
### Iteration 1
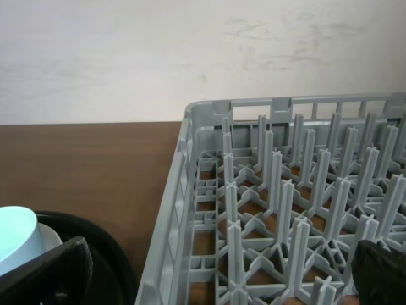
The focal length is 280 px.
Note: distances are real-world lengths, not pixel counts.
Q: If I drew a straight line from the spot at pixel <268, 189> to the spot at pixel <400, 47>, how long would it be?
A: Around 17.1 inches.
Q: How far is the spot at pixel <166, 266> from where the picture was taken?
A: Around 7.7 inches.

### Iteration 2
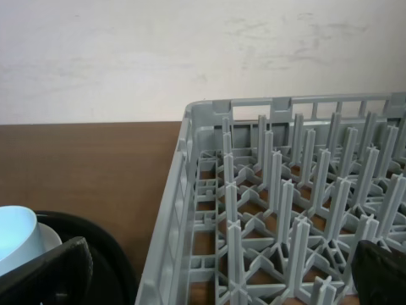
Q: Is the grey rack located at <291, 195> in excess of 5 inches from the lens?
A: Yes.
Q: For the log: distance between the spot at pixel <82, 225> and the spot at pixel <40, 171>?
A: Around 8.9 inches.
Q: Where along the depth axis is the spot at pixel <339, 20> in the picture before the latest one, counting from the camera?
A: Around 20.4 inches.
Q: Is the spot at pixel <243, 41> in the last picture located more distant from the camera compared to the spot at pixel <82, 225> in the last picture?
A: Yes.
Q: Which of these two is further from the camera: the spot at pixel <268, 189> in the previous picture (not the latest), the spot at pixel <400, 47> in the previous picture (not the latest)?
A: The spot at pixel <400, 47> in the previous picture (not the latest).
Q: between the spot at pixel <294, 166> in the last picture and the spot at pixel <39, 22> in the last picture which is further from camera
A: The spot at pixel <39, 22> in the last picture.
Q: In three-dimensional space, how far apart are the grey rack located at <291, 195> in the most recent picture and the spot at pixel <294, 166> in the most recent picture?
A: Around 7.2 inches.
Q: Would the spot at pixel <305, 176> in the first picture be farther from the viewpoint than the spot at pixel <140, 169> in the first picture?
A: No.
